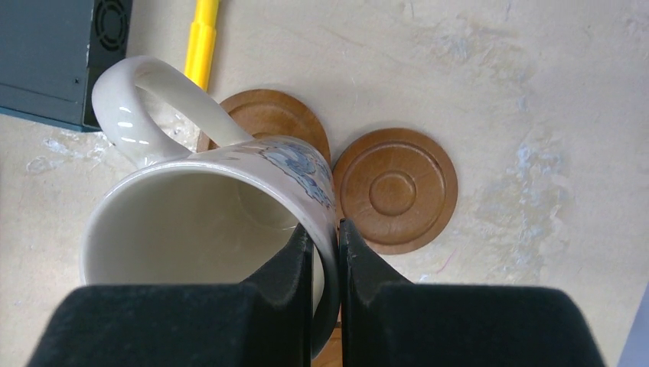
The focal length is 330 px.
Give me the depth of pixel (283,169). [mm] 125 millimeters
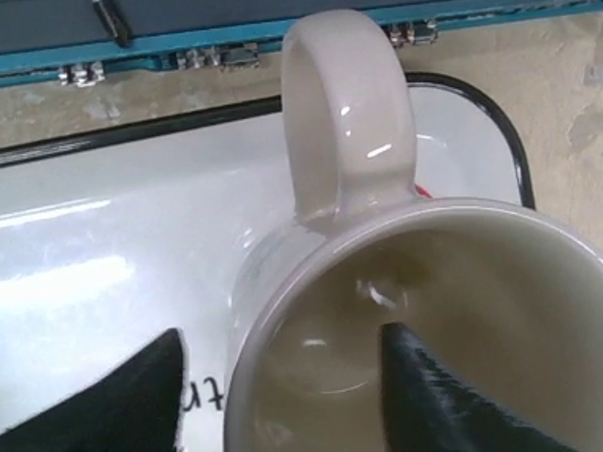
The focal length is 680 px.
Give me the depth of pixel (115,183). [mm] 251 millimeters
